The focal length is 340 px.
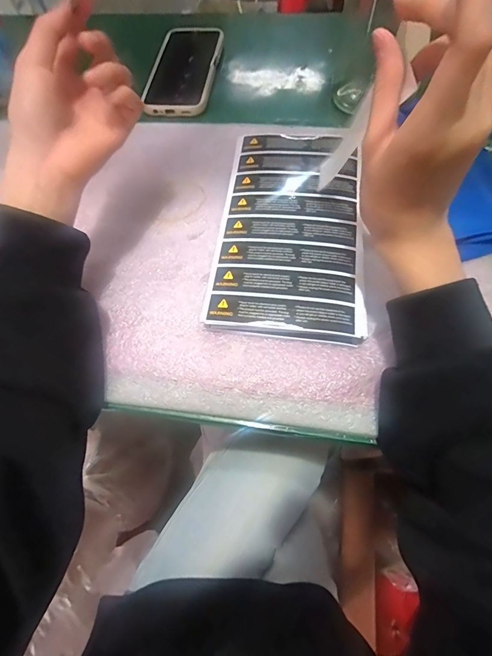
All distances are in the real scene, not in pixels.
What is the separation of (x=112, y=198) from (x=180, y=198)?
0.239 feet

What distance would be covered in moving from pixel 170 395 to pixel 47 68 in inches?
9.87

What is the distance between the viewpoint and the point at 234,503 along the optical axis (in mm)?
386

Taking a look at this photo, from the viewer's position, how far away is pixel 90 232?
1.169 ft

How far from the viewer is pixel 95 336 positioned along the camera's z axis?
285 millimetres

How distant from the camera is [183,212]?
35.5 cm

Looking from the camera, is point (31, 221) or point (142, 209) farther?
point (142, 209)

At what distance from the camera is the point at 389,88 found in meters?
0.188

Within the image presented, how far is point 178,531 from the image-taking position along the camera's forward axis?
1.266 ft

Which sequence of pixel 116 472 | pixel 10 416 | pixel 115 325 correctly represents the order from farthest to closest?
1. pixel 116 472
2. pixel 115 325
3. pixel 10 416

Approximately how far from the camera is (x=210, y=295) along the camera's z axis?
293 millimetres

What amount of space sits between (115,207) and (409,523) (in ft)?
1.334

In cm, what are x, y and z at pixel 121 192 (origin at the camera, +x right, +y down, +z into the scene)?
(-13.3, -14.5, 36.6)

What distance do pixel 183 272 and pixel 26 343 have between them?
0.141 m

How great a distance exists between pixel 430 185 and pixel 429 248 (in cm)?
4.1

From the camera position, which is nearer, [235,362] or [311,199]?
[235,362]

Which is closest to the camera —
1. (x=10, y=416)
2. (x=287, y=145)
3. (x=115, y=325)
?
(x=10, y=416)

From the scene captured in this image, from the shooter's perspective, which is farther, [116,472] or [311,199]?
[116,472]

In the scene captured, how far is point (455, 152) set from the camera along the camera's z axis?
0.172 metres

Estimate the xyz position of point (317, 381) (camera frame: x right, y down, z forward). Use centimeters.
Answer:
(5.6, 4.2, 26.9)

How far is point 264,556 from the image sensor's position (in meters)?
0.386

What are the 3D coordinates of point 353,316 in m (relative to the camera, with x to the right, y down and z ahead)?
(0.087, -0.009, 0.275)

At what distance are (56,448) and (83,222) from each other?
0.225 meters
